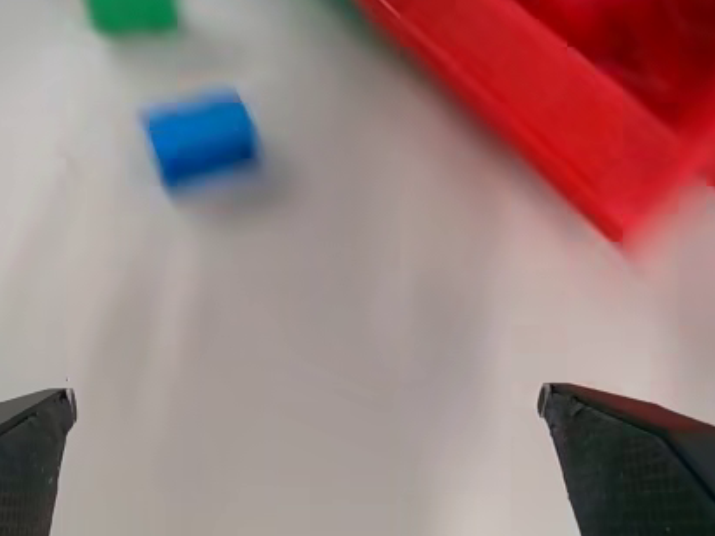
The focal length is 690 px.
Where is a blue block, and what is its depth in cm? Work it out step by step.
Location: (202, 136)
Endpoints: (154, 151), (251, 122)
Size in the image = sqrt((251 - 154)**2 + (151 - 122)**2) = 101 px
Physical size ~ 3.2 cm
Distance from the camera = focal length * physical size / size in the image = 690 * 3.2 / 101 = 21.9 cm
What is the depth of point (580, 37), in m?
0.197
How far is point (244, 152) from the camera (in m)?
0.222
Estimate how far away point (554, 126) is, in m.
0.190
